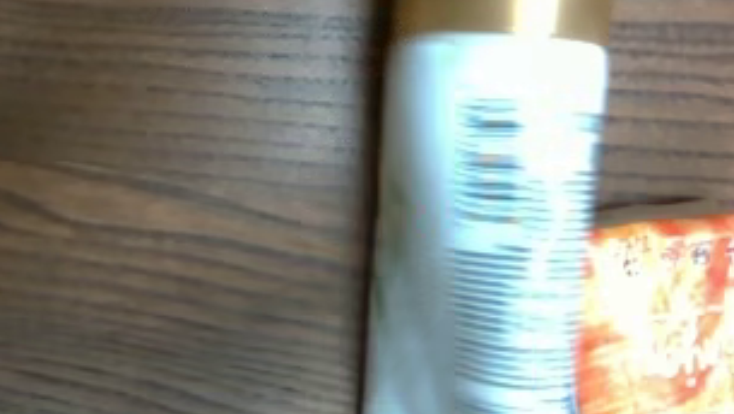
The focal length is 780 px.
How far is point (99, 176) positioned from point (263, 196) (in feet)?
0.140

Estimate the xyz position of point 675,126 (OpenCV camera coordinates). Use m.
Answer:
(0.084, -0.022, 0.222)

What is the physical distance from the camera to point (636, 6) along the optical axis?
21.3cm

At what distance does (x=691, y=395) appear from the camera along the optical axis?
206 mm

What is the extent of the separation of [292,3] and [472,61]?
53 millimetres

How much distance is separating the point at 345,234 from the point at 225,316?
0.130ft

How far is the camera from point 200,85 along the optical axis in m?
0.198

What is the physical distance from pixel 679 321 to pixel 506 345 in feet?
0.168

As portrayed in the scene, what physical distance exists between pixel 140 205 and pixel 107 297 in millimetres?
27

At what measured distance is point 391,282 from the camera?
0.198 m

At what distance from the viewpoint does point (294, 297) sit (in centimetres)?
21.2

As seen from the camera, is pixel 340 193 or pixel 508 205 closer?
pixel 508 205

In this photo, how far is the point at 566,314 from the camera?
0.600ft

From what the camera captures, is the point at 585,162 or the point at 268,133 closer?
the point at 585,162

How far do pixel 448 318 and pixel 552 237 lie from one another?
0.101 ft

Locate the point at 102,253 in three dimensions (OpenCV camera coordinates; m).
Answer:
(-0.070, 0.012, 0.201)

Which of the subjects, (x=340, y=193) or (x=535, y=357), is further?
(x=340, y=193)

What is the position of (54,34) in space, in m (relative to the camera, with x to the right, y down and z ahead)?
(-0.078, -0.043, 0.190)

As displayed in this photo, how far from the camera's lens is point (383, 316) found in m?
0.203

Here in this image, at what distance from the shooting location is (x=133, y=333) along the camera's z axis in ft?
0.678

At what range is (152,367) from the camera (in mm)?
209
